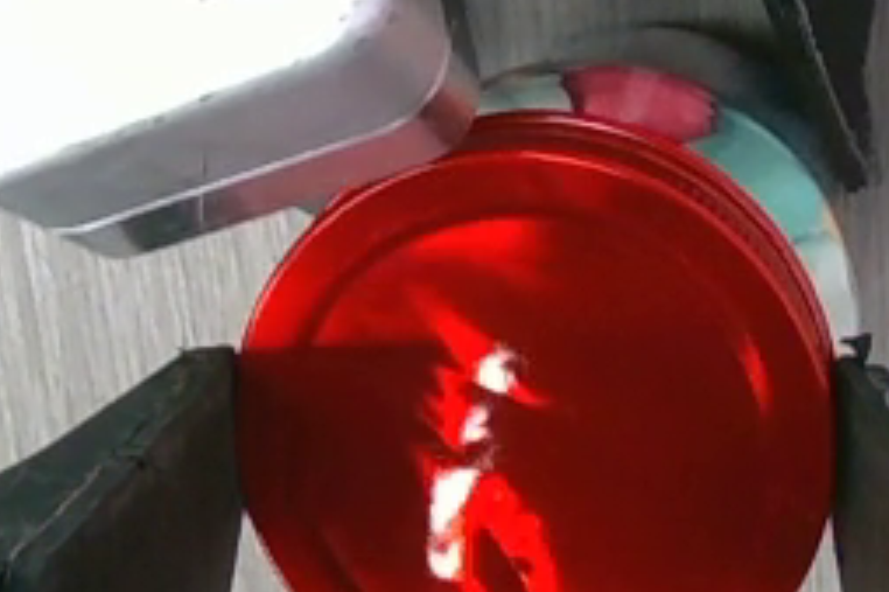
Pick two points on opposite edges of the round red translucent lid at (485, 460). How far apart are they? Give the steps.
Actual size ~ 6.2 cm
Opposite edges: (284, 574), (806, 281)
Apparent size = sqrt((806 - 284)**2 + (574 - 281)**2) = 599 px
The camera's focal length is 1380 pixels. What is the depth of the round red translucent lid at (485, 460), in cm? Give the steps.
Depth = focal length * actual size / apparent size = 1380 * 6.2 / 599 = 14.3 cm
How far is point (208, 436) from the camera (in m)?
0.130
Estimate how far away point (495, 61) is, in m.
0.274
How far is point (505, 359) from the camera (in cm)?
13.6
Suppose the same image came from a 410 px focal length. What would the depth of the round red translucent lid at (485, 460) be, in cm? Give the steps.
Depth = focal length * actual size / apparent size = 410 * 6.2 / 599 = 4.2 cm
